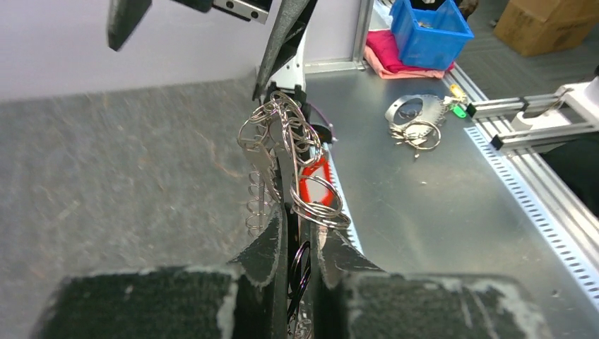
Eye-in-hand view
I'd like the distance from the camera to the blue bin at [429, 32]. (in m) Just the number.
0.753
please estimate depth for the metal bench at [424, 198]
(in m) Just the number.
0.597
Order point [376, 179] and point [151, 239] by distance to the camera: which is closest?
point [151, 239]
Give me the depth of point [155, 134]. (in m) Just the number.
0.689
